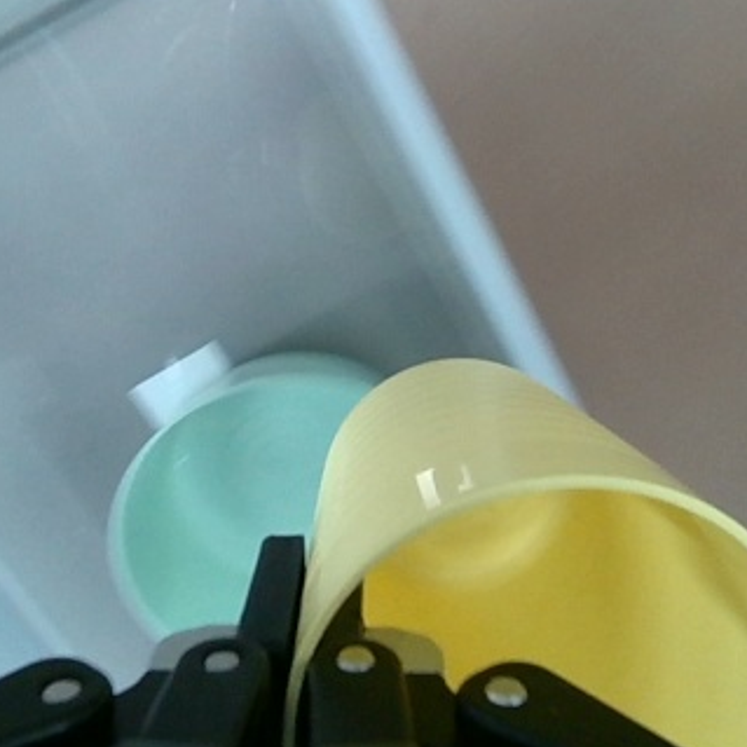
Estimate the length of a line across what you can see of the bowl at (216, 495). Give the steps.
Physical size ≈ 10.2 cm
Edges: (145, 627), (268, 356)
Size in pixels = √((268 − 145)² + (627 − 356)²) = 298 px
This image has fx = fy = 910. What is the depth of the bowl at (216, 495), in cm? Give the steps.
Distance = focal length × physical size / size in pixels = 910 × 10.2 / 298 = 31.1 cm
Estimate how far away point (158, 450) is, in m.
0.315
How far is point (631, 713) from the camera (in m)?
0.169
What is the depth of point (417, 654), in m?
0.128
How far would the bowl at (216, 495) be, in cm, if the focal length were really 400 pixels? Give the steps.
Distance = focal length × physical size / size in pixels = 400 × 10.2 / 298 = 13.7 cm
